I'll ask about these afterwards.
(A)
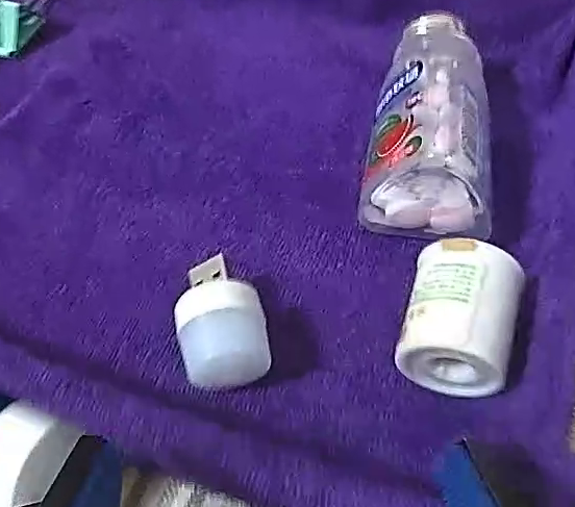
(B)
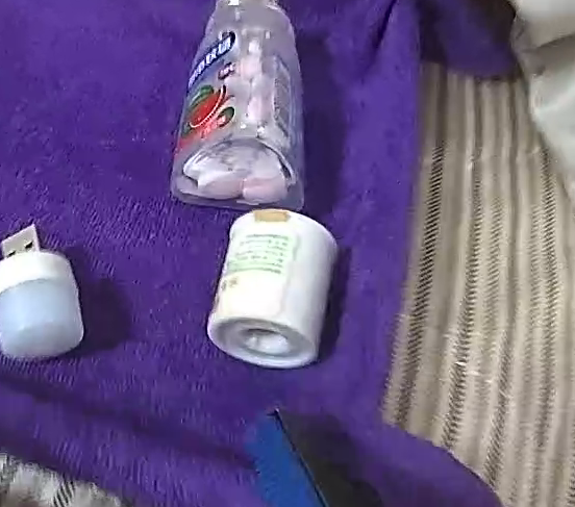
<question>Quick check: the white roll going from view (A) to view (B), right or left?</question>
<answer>left</answer>
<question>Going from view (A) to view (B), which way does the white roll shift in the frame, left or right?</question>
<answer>left</answer>
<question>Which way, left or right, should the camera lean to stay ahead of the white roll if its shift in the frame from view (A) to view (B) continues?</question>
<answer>left</answer>
